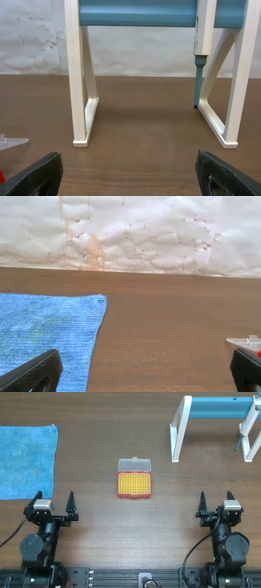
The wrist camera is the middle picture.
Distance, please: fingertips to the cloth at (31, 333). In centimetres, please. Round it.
32 centimetres from the fingertips.
